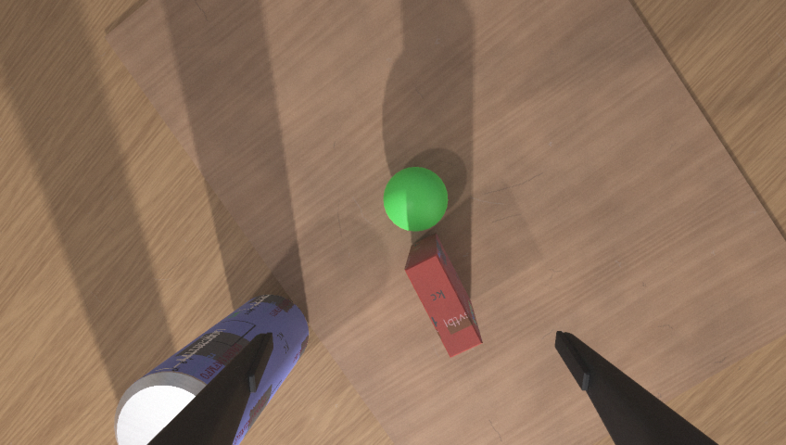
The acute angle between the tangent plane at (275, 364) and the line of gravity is 0°.
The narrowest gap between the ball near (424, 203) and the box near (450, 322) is 7 mm.
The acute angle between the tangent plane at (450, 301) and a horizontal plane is 0°.
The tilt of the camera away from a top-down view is 8°.
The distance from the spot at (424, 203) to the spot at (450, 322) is 71 mm.
